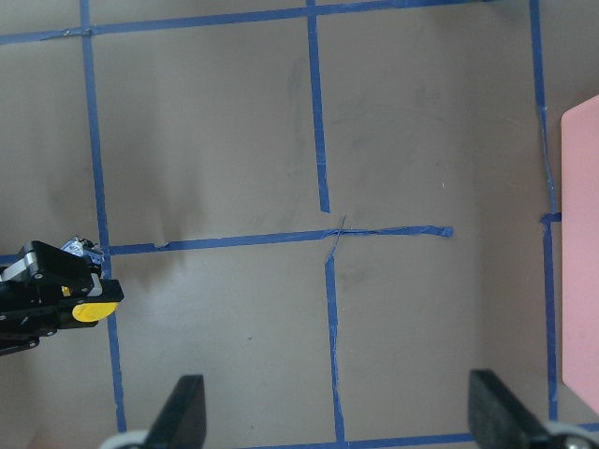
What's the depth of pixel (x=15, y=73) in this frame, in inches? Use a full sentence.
From the lens, pixel (x=15, y=73) is about 18.2 inches away.
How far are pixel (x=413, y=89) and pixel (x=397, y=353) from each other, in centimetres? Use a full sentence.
Pixel (x=397, y=353) lies at a distance from pixel (x=413, y=89) of about 28.4 centimetres.
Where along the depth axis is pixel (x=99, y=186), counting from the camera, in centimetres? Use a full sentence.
Pixel (x=99, y=186) lies at roughly 46.8 centimetres from the camera.
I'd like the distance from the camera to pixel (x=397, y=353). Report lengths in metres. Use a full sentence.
From where the picture was taken, pixel (x=397, y=353) is about 0.474 metres away.
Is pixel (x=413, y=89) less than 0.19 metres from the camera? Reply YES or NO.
NO
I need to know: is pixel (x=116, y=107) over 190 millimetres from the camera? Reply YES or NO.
YES
